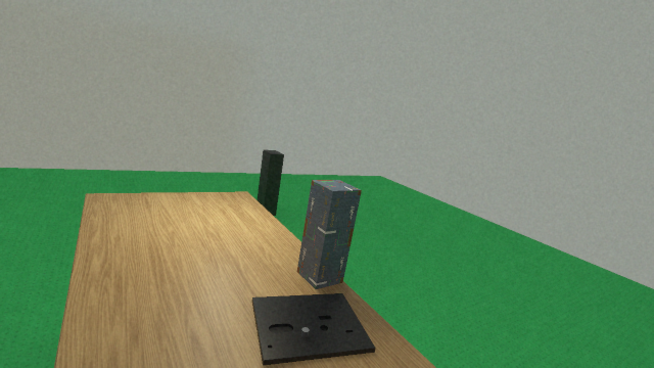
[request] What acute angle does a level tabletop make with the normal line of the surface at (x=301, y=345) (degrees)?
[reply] 90
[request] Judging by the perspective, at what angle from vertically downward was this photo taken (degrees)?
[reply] 76
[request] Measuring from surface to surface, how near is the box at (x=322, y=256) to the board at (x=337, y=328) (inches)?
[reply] 1.2
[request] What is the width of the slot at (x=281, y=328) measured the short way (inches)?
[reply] 0.9
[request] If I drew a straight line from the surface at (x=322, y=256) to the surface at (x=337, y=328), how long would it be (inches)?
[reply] 6.2
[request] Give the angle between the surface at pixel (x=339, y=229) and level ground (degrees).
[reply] 90
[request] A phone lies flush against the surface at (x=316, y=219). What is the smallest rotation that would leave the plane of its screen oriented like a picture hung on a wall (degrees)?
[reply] 0
